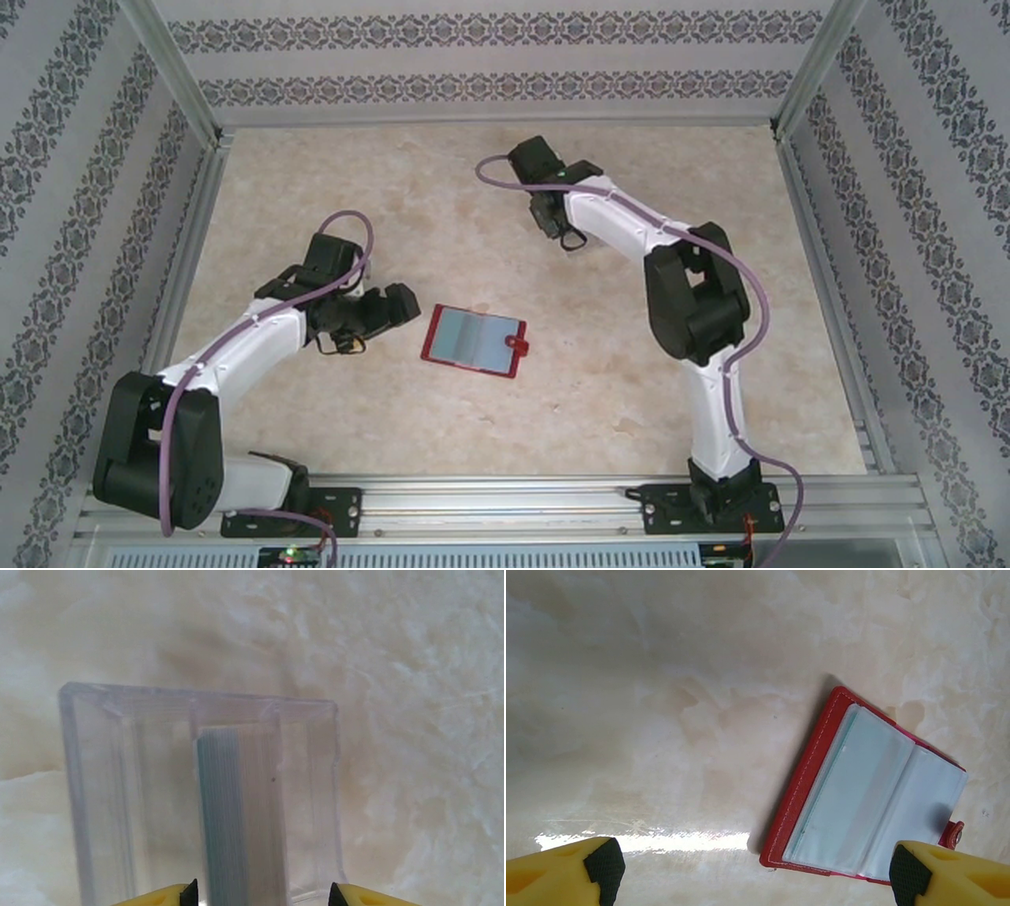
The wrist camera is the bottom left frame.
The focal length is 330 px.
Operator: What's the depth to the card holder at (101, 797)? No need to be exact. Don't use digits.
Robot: fourteen centimetres
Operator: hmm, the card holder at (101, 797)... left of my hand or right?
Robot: left
